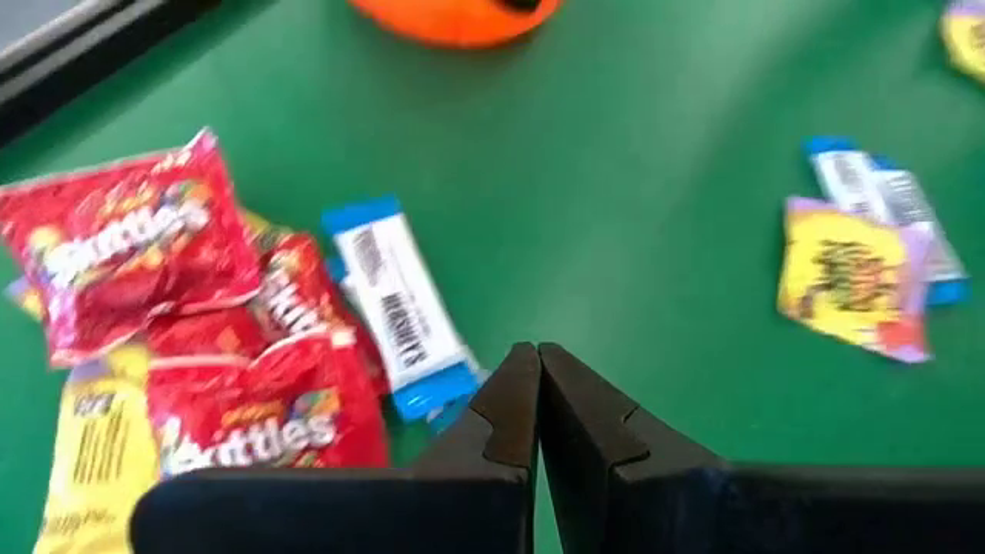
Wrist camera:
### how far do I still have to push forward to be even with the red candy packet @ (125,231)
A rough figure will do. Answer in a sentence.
Projected onto the approach axis, the distance from the fingertips to the red candy packet @ (125,231) comes to 0.09 meters.

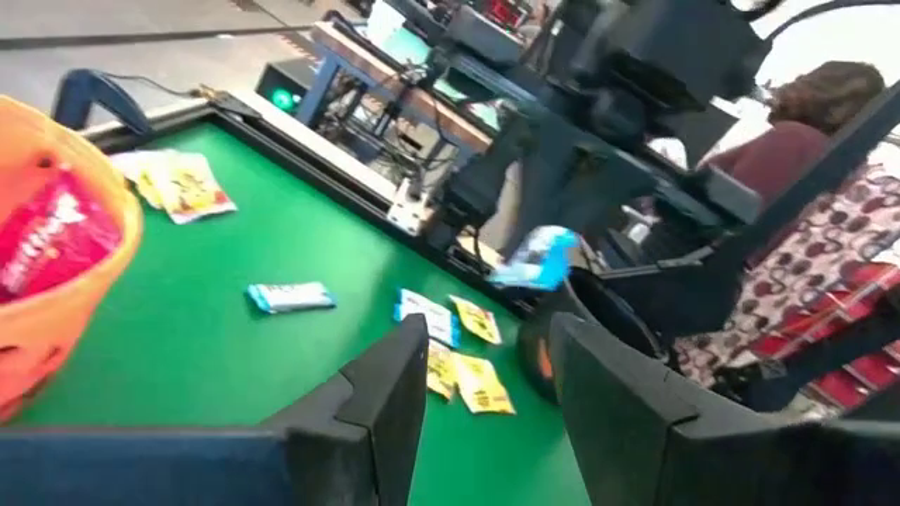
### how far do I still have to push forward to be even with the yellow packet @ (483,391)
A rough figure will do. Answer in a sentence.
Projected onto the approach axis, the distance from the fingertips to the yellow packet @ (483,391) comes to 0.34 meters.

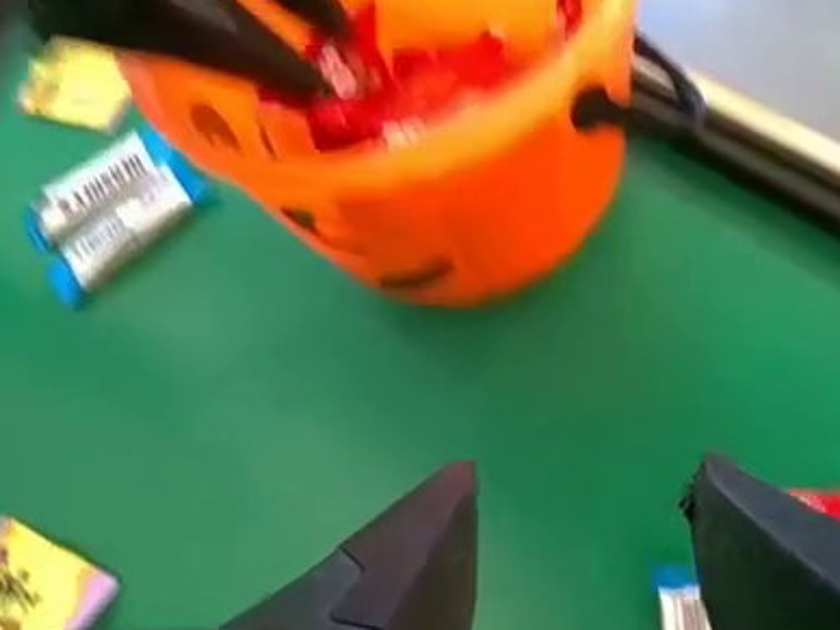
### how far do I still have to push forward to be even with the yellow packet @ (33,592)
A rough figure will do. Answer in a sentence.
Projected onto the approach axis, the distance from the fingertips to the yellow packet @ (33,592) comes to 0.16 meters.

